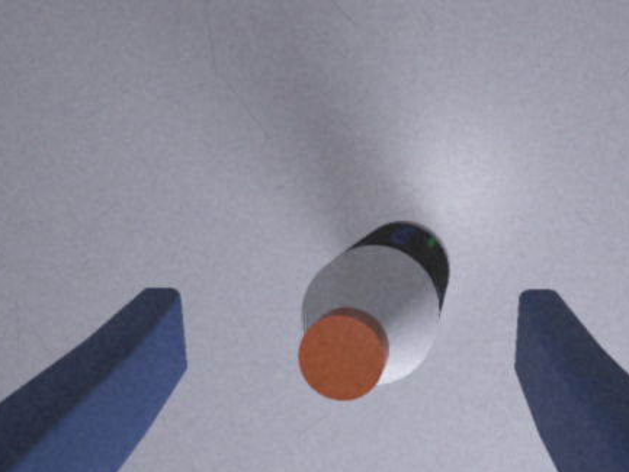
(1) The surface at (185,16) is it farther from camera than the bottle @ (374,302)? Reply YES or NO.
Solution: YES.
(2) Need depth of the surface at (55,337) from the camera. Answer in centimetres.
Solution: 47.1 centimetres.
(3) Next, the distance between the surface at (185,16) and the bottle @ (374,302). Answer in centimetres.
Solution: 25.1 centimetres.
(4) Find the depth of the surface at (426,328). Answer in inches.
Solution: 10.7 inches.
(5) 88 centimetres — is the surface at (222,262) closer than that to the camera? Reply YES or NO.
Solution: YES.
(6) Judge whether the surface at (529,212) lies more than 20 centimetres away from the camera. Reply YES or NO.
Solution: YES.
